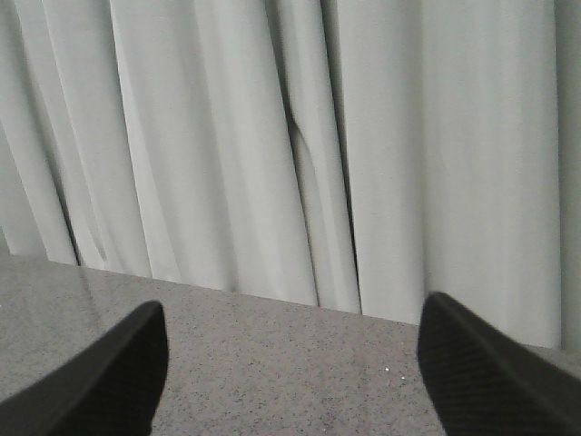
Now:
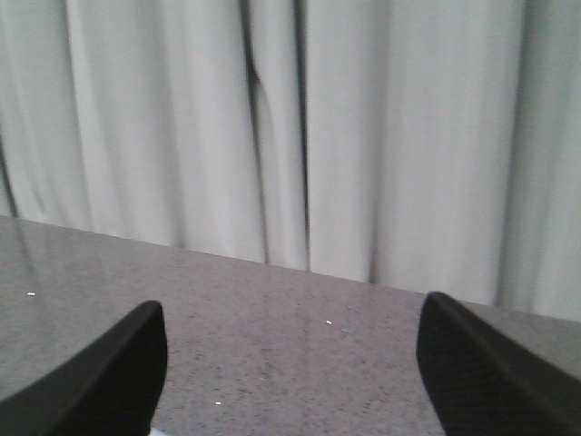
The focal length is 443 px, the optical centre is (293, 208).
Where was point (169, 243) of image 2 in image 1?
[223, 288]
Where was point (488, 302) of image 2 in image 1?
[553, 345]
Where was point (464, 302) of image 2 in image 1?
[527, 345]
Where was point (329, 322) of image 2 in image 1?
[387, 368]
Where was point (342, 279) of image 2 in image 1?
[397, 321]
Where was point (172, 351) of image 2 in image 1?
[235, 400]
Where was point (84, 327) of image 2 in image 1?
hidden
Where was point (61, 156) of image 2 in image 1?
[121, 208]
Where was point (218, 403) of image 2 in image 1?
out of view
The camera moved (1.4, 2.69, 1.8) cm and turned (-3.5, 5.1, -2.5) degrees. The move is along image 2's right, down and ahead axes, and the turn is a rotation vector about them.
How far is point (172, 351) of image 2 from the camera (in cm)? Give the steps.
Match in image 1: (235, 400)
Lens distortion: small
Without the rotation = (235, 400) rotated by (3.5, -5.1, 2.5) degrees = (188, 368)
Parallax in y = 368 - 351 = 17 px
Pixels from centre = 368 - 208 = 160 px
Depth = (focal length * move down - pixels from centre * move ahead) / parallax = (443 * 2.69 - 160 * 1.8) / 17 = (1191.67 - 288) / 17 = 903.67 / 17 = 53.2 cm
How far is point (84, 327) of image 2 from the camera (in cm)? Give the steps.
Match in image 1: hidden, so can't triangulate
Depth: about 58.0 cm
